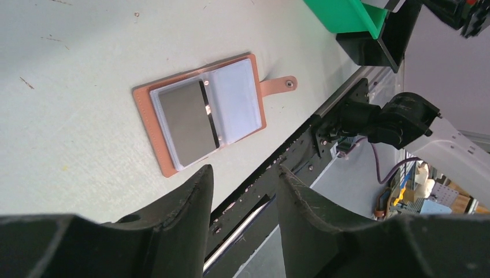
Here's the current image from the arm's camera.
left/right distance from the fingertips to the green bin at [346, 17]
In centimetres, please. Positive means right.

14.8

How far ahead of the fingertips, along the gripper's axis, is the green bin in centimetres?

28.3

